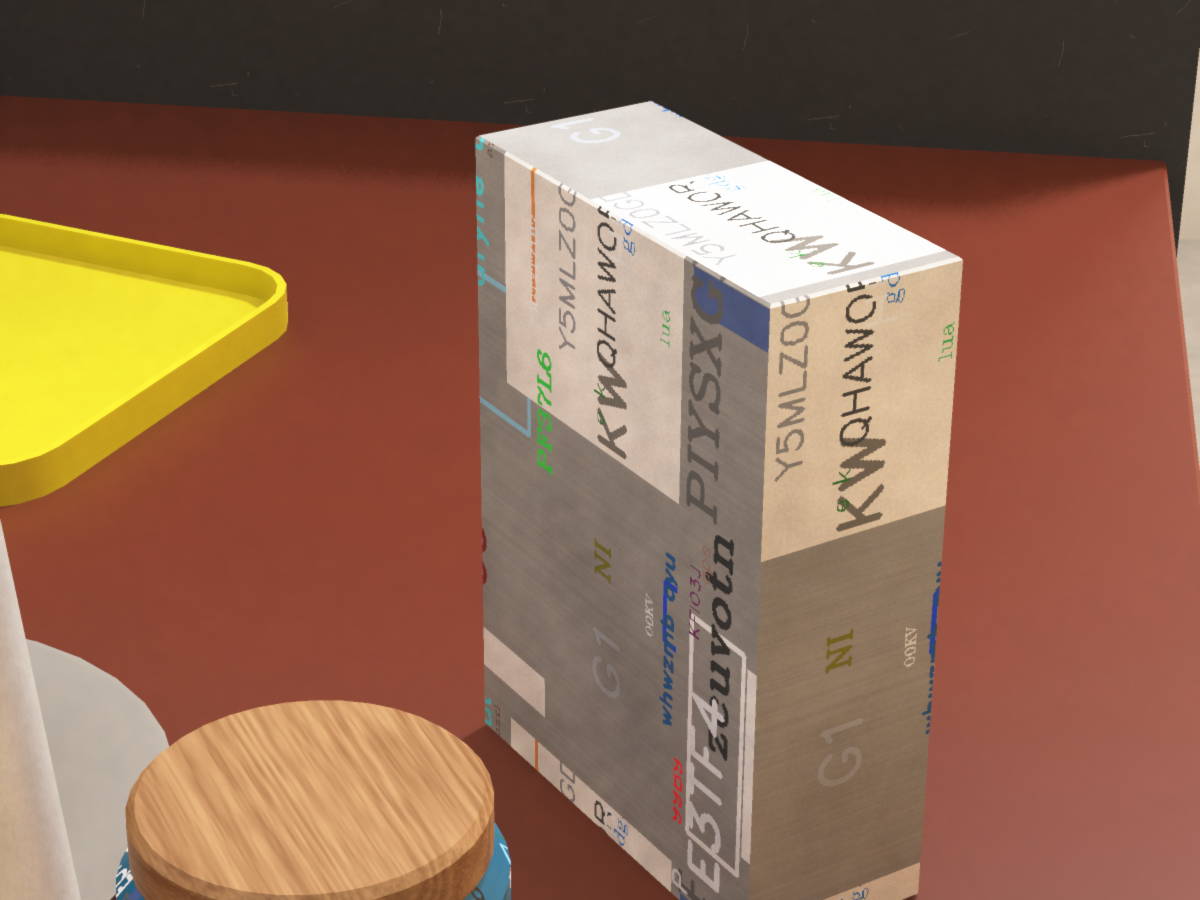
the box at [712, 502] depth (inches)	27
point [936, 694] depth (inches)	34
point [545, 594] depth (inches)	31
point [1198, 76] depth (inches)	142
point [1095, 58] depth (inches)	51
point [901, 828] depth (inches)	29
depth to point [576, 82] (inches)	53
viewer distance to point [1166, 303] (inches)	45
